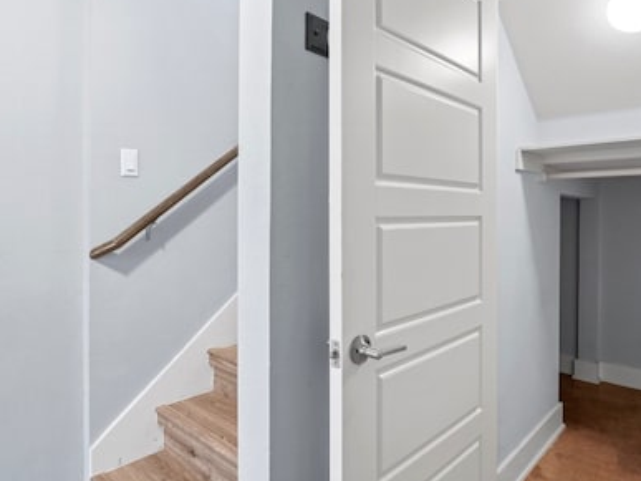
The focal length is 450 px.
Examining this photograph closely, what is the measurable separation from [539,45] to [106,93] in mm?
1871

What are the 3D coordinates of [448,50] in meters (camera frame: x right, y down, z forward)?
(0.38, -0.55, 1.28)

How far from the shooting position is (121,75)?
1.93 meters

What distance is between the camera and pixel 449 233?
1303mm

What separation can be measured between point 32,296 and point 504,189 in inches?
76.3

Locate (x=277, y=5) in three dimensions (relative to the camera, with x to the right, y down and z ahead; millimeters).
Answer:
(-98, -553, 1055)

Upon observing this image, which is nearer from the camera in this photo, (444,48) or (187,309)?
(444,48)

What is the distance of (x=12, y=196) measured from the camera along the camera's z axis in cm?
172

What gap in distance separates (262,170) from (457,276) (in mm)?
671

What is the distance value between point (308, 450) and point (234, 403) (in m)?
0.98

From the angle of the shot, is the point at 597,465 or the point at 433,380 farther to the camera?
the point at 597,465

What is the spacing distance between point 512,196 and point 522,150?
22 centimetres

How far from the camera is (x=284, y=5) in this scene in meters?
1.07

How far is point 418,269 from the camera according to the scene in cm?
119

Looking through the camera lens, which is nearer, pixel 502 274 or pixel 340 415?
pixel 340 415

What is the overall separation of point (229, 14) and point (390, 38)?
1.47m

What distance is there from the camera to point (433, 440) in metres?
1.27

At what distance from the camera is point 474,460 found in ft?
4.81

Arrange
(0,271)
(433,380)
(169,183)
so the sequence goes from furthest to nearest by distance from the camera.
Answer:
(169,183) > (0,271) > (433,380)

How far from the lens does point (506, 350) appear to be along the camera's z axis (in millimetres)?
1963

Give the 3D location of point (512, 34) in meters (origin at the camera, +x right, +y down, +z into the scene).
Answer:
(0.87, -0.93, 1.96)

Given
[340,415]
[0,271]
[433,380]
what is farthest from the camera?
[0,271]

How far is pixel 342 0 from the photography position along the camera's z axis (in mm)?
948
